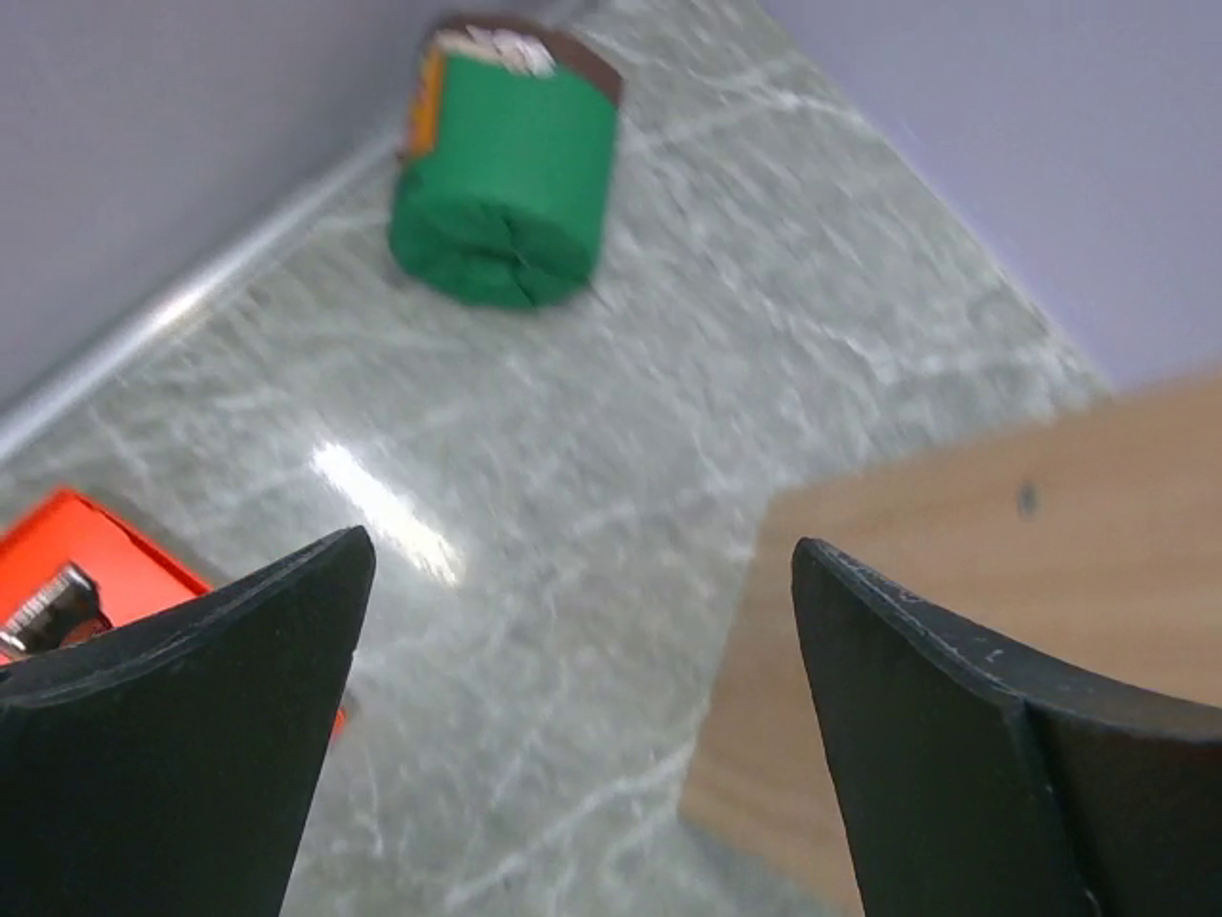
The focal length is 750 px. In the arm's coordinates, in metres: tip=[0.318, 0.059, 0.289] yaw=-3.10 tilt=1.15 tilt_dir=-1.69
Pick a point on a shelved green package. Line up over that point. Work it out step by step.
Shelved green package: pixel (503, 186)
Spot straight below the gripper: (421, 607)
Gap right in the image ≈ 0.011 m
Gap up in the image ≈ 0.192 m
Image right, in the arm's axes = (cos(yaw), sin(yaw)) = (cos(-3.10), sin(-3.10)) = (-0.999, -0.042)
Image up, in the arm's axes = (-sin(yaw), cos(yaw)) = (0.042, -0.999)
Move = gap right × image right + gap up × image up = 0.011 × (-0.999, -0.042) + 0.192 × (0.042, -0.999) = (-0.003, -0.192) m
Target = tip + move = (0.318, 0.059) + (-0.003, -0.192) = (0.315, -0.133) m
Distance to move = √((-0.003)² + (-0.192)²) = 0.192 m
Lined up before the move (within 0.02 m)? 0.192 ≥ 0.02, so no
